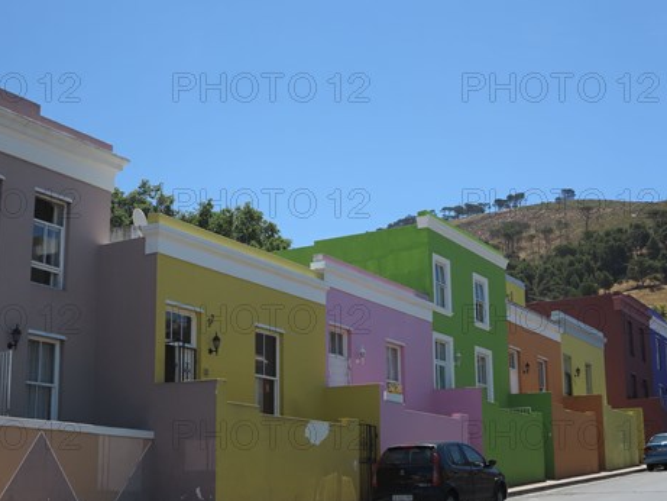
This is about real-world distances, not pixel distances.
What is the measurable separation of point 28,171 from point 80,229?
1.65 metres

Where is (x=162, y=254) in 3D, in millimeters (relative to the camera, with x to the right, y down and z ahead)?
(-3308, 71, 17737)

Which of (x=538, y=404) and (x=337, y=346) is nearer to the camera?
(x=337, y=346)

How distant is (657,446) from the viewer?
35929 millimetres

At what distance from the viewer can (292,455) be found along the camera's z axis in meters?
18.1

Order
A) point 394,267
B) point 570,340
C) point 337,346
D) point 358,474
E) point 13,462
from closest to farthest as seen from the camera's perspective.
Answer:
point 13,462, point 358,474, point 337,346, point 394,267, point 570,340

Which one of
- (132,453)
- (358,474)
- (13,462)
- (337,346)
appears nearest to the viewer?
(13,462)

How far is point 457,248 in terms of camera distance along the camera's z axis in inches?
1193

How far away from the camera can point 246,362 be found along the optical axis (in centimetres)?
1957

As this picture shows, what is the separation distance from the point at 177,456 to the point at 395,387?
34.8 feet

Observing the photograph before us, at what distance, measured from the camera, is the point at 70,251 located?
18.0 metres

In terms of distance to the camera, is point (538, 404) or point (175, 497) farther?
point (538, 404)

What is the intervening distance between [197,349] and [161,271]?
1854 millimetres

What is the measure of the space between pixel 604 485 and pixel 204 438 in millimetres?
16235

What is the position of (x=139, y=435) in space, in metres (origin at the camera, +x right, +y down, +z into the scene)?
(-3.48, 3.31, 16.33)

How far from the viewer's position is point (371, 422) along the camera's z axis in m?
21.4

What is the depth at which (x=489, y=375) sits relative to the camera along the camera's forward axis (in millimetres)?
31986

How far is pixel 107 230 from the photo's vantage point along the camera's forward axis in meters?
19.0

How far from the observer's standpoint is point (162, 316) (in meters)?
17.6

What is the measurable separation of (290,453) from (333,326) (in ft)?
20.1

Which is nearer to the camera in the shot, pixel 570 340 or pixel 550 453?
pixel 550 453

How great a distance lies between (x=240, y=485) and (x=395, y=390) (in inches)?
393

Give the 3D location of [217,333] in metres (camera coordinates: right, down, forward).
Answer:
(-2.38, 1.71, 18.83)
